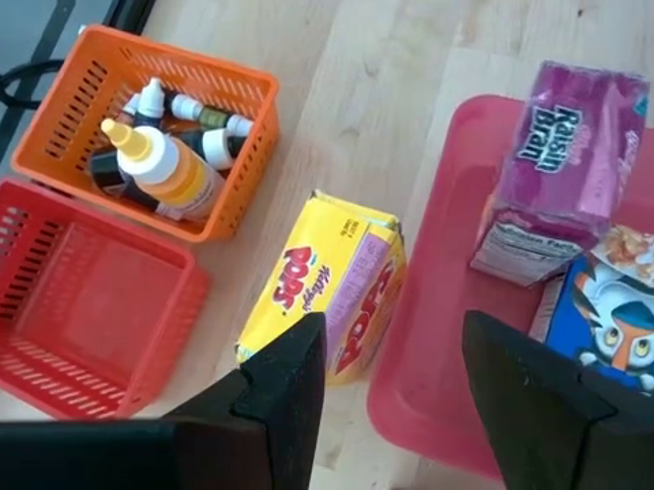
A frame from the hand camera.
Operator: how far point (562, 52) from the yellow box at pixel (326, 294)
Robot: 26.2 cm
Operator: what's the real distance point (296, 79) to point (18, 407)
Robot: 30.5 cm
Operator: What's the depth to point (260, 211)?
Robot: 31.4 cm
Operator: Give me the depth of the yellow box at pixel (326, 294).
Robot: 16.2 cm
Operator: Depth estimate for point (296, 79), please.
Robot: 33.4 cm
